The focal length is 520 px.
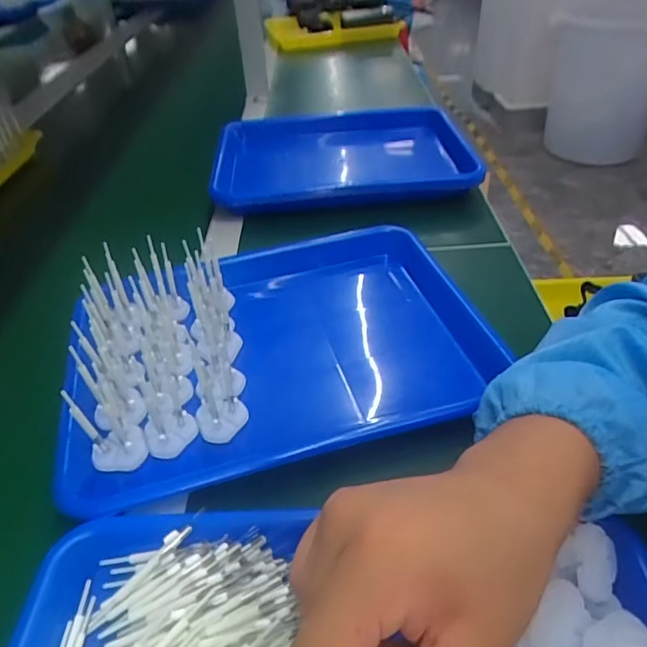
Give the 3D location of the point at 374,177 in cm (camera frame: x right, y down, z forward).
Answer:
(8.6, -24.8, 87.8)

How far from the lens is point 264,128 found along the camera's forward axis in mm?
782

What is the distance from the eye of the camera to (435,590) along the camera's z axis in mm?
176

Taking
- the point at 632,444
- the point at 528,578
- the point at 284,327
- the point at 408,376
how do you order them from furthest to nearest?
the point at 284,327 > the point at 408,376 > the point at 632,444 > the point at 528,578

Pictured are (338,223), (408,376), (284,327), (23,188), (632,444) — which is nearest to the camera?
(632,444)

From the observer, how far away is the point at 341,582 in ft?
0.584

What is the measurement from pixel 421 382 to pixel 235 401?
14.7cm

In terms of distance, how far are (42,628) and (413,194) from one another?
0.532 m

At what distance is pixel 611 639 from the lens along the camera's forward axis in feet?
0.801

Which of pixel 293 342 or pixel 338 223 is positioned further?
pixel 338 223

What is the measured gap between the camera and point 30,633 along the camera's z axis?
27.5 cm

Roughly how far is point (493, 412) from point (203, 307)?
255 millimetres

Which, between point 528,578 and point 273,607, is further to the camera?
point 273,607

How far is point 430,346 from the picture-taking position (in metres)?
0.440

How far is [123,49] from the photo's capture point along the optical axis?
245.0cm

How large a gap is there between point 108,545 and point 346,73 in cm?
122.9

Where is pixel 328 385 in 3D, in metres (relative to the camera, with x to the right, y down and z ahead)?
(0.004, 0.051, 0.421)

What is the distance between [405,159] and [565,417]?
0.656 metres

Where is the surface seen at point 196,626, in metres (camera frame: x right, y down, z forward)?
(-0.066, 0.157, 0.267)

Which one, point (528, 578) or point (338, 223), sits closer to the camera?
point (528, 578)

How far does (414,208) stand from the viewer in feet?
2.125

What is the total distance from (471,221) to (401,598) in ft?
1.719

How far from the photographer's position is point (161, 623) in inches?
10.72
